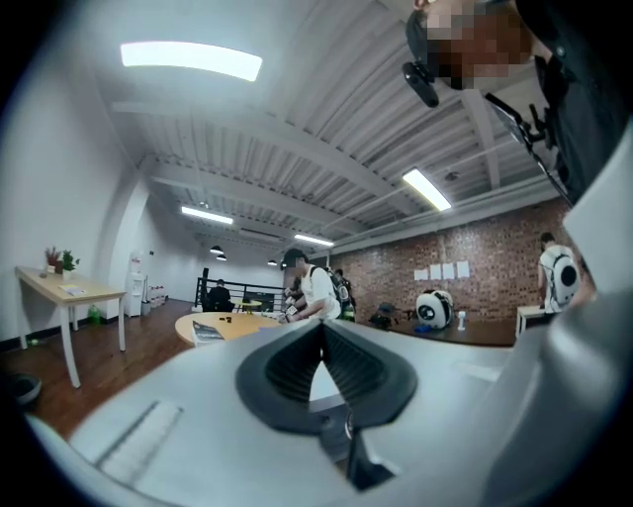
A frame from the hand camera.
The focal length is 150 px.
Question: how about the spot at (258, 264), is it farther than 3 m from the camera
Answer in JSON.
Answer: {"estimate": true}

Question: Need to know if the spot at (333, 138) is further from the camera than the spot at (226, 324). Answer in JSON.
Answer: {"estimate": true}

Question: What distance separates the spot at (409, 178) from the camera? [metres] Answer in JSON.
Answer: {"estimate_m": 1.36}

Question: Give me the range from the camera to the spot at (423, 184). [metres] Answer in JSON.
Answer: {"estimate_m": 1.40}

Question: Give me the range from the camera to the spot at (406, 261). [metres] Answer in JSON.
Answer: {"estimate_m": 2.99}

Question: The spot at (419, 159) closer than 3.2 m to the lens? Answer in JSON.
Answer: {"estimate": true}

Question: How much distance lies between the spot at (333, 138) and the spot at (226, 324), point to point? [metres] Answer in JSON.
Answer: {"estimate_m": 2.27}

